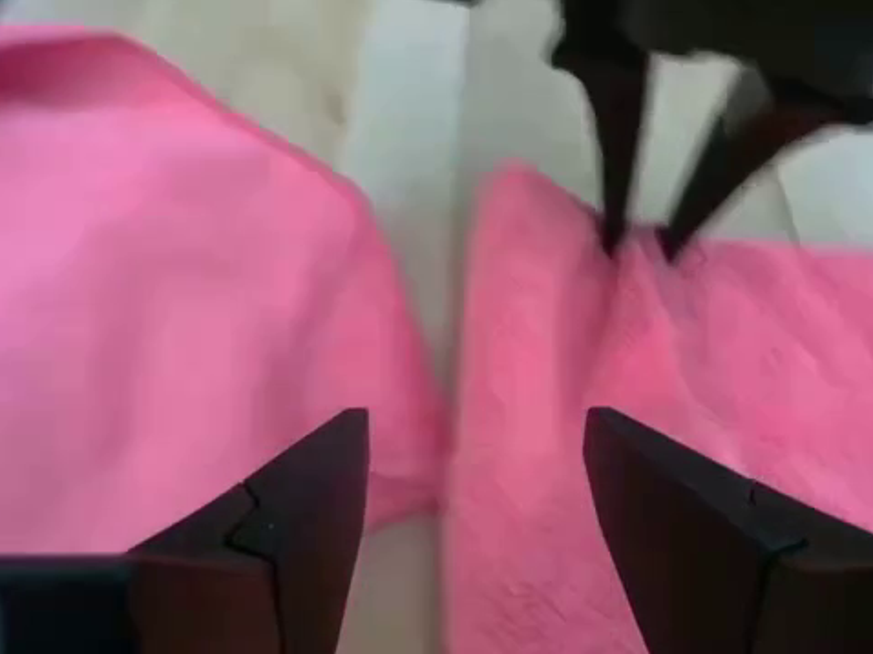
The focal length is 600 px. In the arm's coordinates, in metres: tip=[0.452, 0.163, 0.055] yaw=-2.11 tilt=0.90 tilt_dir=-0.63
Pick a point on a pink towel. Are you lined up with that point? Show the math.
Pink towel: at (822, 362)
Going straight down, the gripper lands at: (444, 509)
Error right in the picture: about 0.126 m
Error up in the picture: about 0.050 m
Picture right, in the arm's axes = (cos(yaw), sin(yaw)) = (cos(-2.11), sin(-2.11)) = (-0.513, -0.858)
Picture up, in the arm's axes = (-sin(yaw), cos(yaw)) = (0.858, -0.513)
Move = error right * picture right + error up * picture up = 0.126 * (-0.513, -0.858) + 0.050 * (0.858, -0.513) = (-0.022, -0.134) m
Target = tip + move = (0.452, 0.163) + (-0.022, -0.134) = (0.430, 0.029) m
Distance to move = sqrt((-0.022)^2 + (-0.134)^2) = 0.136 m
Lined up (within 0.02 m)? 0.136 >= 0.02, so no
